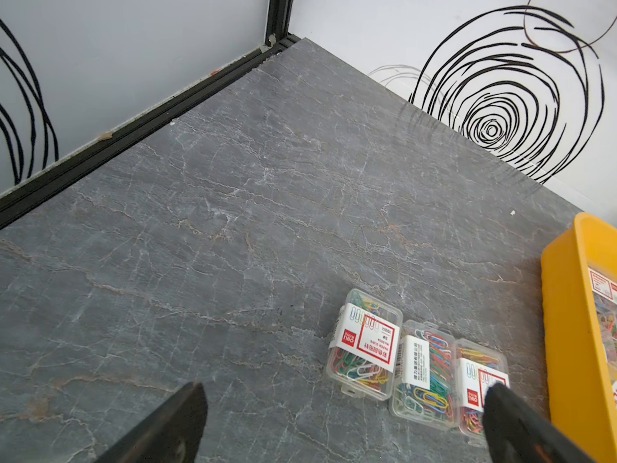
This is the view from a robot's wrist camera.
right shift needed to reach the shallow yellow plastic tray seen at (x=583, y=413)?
Yes
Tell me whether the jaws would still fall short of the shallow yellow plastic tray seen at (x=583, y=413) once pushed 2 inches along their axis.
Yes
